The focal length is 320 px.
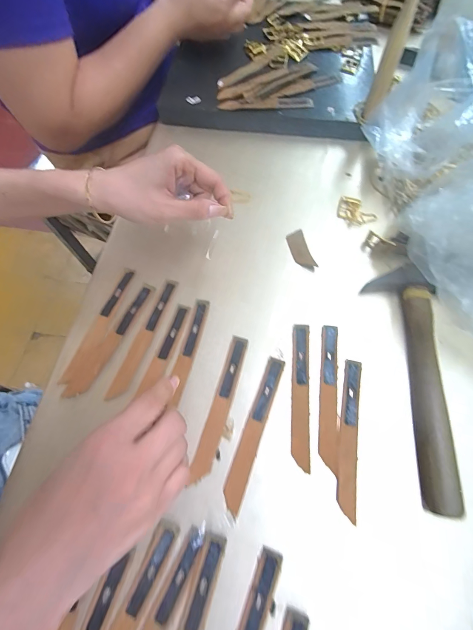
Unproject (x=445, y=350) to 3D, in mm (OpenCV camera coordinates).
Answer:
(199, 32, 293)

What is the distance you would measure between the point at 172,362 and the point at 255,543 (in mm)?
157

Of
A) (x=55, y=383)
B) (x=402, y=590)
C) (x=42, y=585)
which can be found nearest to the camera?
(x=42, y=585)

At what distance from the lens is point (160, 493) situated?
0.705 ft

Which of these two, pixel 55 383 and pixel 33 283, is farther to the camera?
pixel 33 283

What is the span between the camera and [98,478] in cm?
19.5

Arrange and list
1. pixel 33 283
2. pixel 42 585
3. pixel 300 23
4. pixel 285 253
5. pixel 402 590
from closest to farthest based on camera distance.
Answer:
1. pixel 42 585
2. pixel 402 590
3. pixel 285 253
4. pixel 300 23
5. pixel 33 283

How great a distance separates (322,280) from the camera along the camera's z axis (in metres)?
0.332

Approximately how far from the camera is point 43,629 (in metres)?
0.187

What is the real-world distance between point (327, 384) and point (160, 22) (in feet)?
1.558

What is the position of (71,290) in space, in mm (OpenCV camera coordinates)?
(-588, -93, 1160)

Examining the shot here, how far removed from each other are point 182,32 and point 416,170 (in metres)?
0.351

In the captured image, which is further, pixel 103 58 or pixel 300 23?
pixel 300 23

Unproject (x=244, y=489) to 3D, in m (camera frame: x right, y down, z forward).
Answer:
(0.008, 0.139, 0.269)

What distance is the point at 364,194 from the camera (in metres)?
0.371

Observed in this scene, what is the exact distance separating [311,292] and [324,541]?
0.209 m

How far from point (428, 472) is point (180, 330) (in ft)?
0.796

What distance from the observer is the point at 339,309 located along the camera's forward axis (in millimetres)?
319

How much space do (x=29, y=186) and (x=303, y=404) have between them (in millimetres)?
312

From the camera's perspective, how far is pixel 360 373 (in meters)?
0.293

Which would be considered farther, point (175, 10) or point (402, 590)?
point (175, 10)

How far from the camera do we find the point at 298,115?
1.299 ft

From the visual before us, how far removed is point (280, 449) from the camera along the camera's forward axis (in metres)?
0.278
